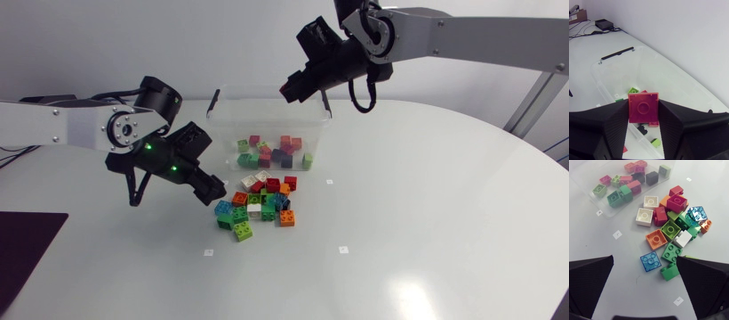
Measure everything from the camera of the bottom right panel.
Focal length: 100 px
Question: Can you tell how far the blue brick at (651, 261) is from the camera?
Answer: 182 mm.

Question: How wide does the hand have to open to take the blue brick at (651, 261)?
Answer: 31 mm.

